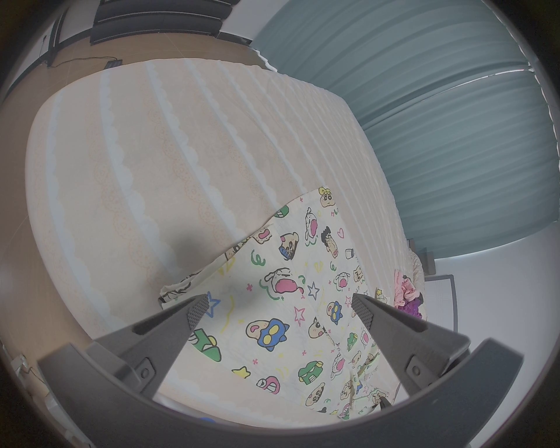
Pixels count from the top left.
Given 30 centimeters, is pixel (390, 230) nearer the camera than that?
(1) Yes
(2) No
2
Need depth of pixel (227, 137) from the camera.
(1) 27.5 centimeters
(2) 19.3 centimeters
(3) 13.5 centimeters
2
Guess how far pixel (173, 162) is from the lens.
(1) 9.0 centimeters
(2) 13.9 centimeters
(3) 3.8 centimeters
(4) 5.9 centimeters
2
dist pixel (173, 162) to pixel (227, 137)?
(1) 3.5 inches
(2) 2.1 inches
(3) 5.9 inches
1
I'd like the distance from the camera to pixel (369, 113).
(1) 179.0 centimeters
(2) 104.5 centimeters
2
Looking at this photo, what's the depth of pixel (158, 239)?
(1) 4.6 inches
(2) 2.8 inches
1
